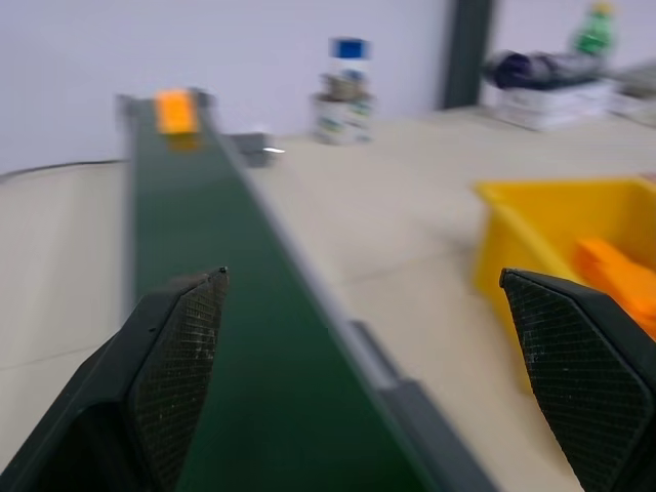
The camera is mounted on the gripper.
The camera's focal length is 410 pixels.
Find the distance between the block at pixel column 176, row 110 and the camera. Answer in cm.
43.0 centimetres.

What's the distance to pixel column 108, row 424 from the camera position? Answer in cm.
5.7 centimetres.

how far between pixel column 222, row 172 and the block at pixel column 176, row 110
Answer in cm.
17.3 centimetres.

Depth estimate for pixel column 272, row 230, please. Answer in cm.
23.1 centimetres.

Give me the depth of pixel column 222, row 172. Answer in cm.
30.7 centimetres.

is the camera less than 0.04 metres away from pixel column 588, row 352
No.

